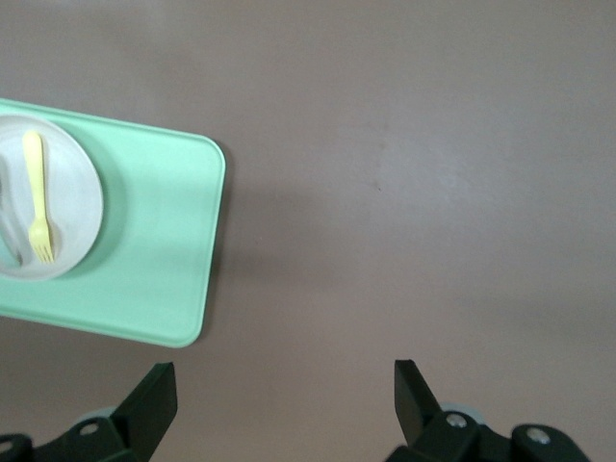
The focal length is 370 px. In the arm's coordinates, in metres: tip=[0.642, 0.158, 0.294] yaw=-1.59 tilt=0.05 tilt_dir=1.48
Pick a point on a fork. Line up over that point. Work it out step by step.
Fork: pixel (39, 236)
Going straight down, the gripper lands at: (311, 253)
Error right in the image ~ -0.334 m
Error up in the image ~ 0.026 m
Image right, in the arm's axes = (cos(yaw), sin(yaw)) = (cos(-1.59), sin(-1.59)) = (-0.019, -1.000)
Image up, in the arm's axes = (-sin(yaw), cos(yaw)) = (1.000, -0.019)
Move = error right * image right + error up * image up = -0.334 * (-0.019, -1.000) + 0.026 * (1.000, -0.019) = (0.032, 0.334) m
Goal = tip + move = (0.642, 0.158) + (0.032, 0.334) = (0.674, 0.492) m
Distance to move = sqrt(0.032**2 + 0.334**2) = 0.336 m
Lined up before the move (within 0.02 m)? 0.336 >= 0.02, so no
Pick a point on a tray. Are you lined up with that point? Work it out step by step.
Tray: pixel (138, 288)
Going straight down, the gripper lands at: (311, 253)
Error right in the image ~ -0.222 m
Error up in the image ~ -0.043 m
Image right, in the arm's axes = (cos(yaw), sin(yaw)) = (cos(-1.59), sin(-1.59)) = (-0.019, -1.000)
Image up, in the arm's axes = (-sin(yaw), cos(yaw)) = (1.000, -0.019)
Move = error right * image right + error up * image up = -0.222 * (-0.019, -1.000) + (-0.043) * (1.000, -0.019) = (-0.039, 0.223) m
Goal = tip + move = (0.642, 0.158) + (-0.039, 0.223) = (0.603, 0.381) m
Distance to move = sqrt((-0.039)**2 + 0.223**2) = 0.226 m
Lined up (within 0.02 m)? 0.226 >= 0.02, so no
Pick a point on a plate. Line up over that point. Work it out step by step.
Plate: pixel (73, 190)
Going straight down, the gripper lands at: (311, 253)
Error right in the image ~ -0.294 m
Error up in the image ~ 0.081 m
Image right, in the arm's axes = (cos(yaw), sin(yaw)) = (cos(-1.59), sin(-1.59)) = (-0.019, -1.000)
Image up, in the arm's axes = (-sin(yaw), cos(yaw)) = (1.000, -0.019)
Move = error right * image right + error up * image up = -0.294 * (-0.019, -1.000) + 0.081 * (1.000, -0.019) = (0.087, 0.292) m
Goal = tip + move = (0.642, 0.158) + (0.087, 0.292) = (0.729, 0.450) m
Distance to move = sqrt(0.087**2 + 0.292**2) = 0.305 m
Lined up before the move (within 0.02 m)? 0.305 >= 0.02, so no
